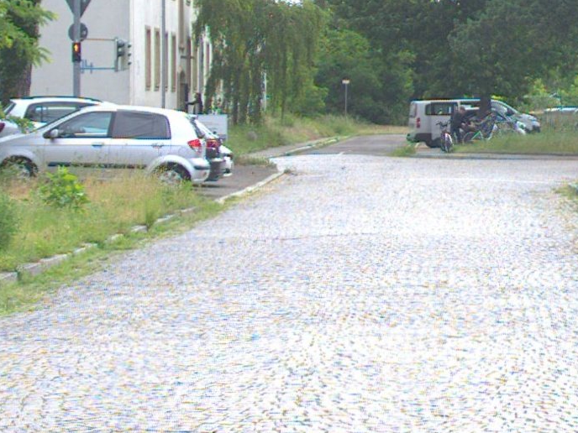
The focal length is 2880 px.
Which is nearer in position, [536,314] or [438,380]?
[438,380]

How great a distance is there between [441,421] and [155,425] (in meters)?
1.37

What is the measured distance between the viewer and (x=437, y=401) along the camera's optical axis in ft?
48.0

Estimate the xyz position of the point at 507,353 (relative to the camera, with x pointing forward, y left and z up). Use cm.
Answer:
(1790, -135, -85)

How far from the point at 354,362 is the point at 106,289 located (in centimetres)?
783

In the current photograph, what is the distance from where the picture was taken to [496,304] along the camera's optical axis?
22330mm

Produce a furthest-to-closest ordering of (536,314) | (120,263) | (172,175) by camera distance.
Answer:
(172,175) > (120,263) > (536,314)

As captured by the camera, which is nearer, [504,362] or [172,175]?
[504,362]

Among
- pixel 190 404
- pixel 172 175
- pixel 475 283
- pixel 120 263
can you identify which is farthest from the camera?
pixel 172 175

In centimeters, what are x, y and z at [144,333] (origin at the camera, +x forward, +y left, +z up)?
(1983, 98, -80)

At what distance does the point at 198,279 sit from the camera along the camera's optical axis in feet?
83.3

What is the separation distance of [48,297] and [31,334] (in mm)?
4088

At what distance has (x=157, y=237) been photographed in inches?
1314

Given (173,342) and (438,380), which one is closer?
(438,380)

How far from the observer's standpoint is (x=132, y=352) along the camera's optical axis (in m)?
18.2

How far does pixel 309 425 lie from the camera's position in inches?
541

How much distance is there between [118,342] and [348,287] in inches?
207

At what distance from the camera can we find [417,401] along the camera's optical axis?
14.6m

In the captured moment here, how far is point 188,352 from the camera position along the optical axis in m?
18.0

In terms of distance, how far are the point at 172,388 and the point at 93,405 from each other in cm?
94

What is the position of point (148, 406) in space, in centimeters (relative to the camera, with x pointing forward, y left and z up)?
(1470, 71, -95)

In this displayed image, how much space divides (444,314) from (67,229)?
36.0ft

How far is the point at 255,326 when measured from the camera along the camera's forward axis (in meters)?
20.2
